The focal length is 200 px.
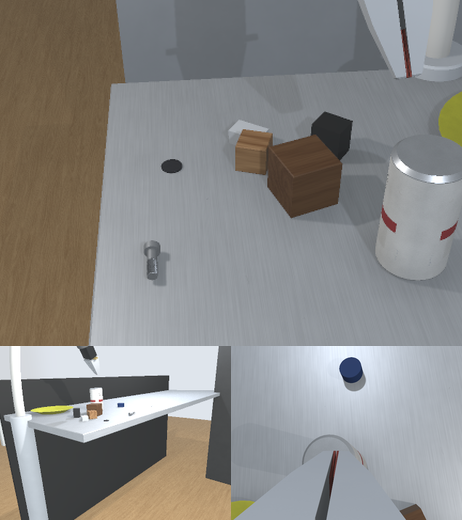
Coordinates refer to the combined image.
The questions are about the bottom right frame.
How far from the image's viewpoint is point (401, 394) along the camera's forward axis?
361 millimetres

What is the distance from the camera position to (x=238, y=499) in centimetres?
38.2

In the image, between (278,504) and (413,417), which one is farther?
(413,417)

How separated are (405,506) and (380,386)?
209 mm

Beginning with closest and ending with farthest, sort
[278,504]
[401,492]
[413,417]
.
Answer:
[278,504] → [401,492] → [413,417]

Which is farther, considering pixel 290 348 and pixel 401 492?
pixel 290 348

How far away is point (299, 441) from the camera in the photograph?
38.2 centimetres

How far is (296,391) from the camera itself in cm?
40.7

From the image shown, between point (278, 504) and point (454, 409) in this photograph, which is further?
point (454, 409)

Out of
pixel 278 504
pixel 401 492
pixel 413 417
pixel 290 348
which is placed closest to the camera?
pixel 278 504

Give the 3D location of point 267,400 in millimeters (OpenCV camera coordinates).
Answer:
(-162, -66, 417)

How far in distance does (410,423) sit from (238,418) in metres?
0.341

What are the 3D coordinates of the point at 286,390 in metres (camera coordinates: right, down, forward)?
(-0.122, -0.085, 0.413)

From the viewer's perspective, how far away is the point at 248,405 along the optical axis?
1.390 ft

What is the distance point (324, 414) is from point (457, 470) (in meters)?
0.243

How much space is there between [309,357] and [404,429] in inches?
9.44

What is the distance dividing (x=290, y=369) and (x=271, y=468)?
0.202m

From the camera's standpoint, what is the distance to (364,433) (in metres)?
0.360

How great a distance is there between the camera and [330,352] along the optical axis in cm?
41.1

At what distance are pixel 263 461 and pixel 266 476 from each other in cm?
3.0

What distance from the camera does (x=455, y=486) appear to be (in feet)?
1.022

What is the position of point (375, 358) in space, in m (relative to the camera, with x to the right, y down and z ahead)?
(0.054, -0.140, 0.387)

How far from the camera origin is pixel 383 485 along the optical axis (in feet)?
1.096
